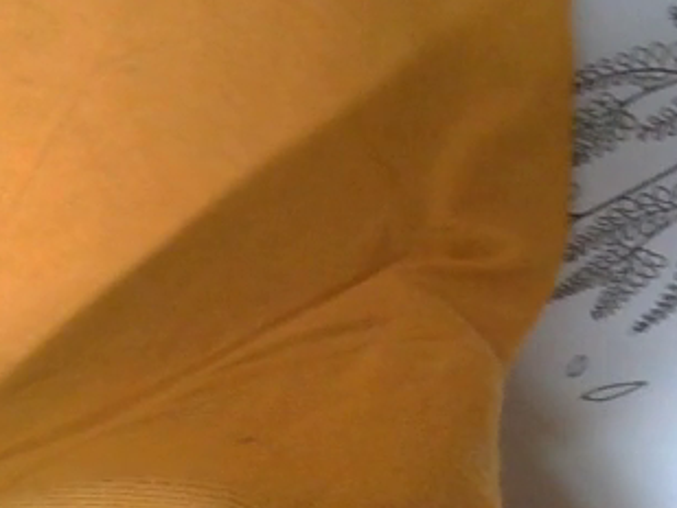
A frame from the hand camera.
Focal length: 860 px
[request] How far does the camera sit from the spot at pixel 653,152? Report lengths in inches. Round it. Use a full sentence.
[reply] The spot at pixel 653,152 lies at roughly 5 inches from the camera.
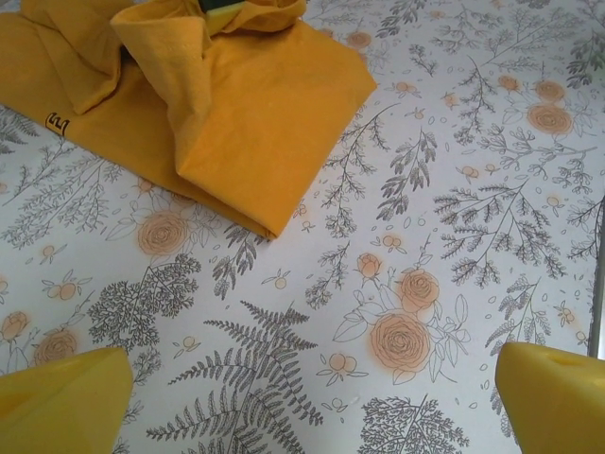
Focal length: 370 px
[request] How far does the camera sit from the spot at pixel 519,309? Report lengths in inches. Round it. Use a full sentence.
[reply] The spot at pixel 519,309 lies at roughly 10 inches from the camera.
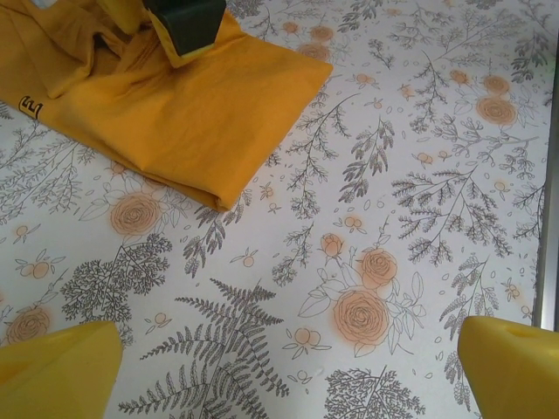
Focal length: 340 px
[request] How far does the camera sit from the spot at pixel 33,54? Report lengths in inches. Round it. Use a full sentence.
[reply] The spot at pixel 33,54 lies at roughly 14 inches from the camera.
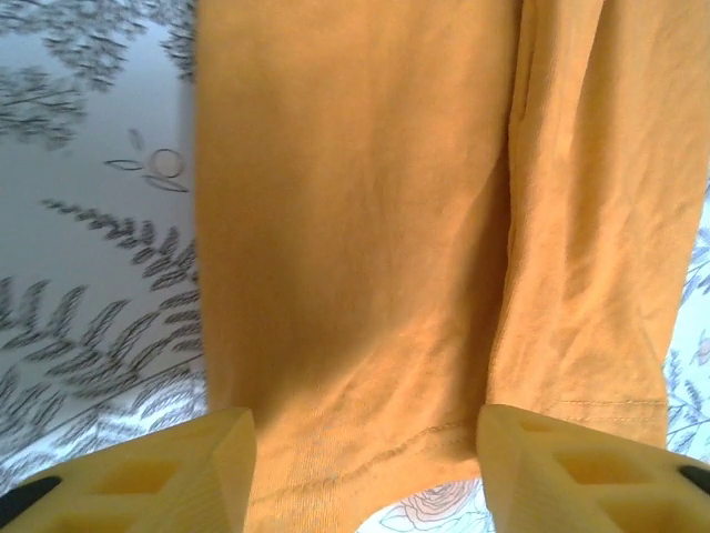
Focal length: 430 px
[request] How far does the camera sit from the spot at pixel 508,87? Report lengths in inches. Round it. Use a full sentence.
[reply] The spot at pixel 508,87 lies at roughly 5 inches from the camera.
